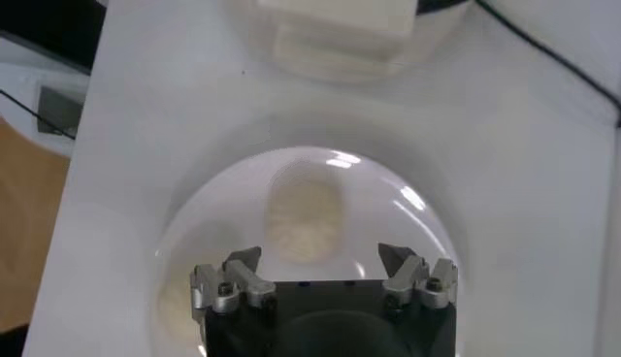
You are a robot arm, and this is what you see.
(1) What's the camera depth reading for the spot at <577, 246> (cm)? Reply in plain English.
Solution: That's 36.4 cm.
(2) How far into the scene is the spot at <255, 319>, counting from the camera (cm)? Reply in plain English.
Solution: 14.1 cm from the camera.
(3) What's the depth to the spot at <492, 17> (cm)? Reply in plain English.
Solution: Somewhere near 37.8 cm.
(4) Not the pixel distance, the real one: how far is the spot at <114, 314> from the spot at <492, 17> (cm)? Reply in plain English.
Solution: My estimate is 54.0 cm.
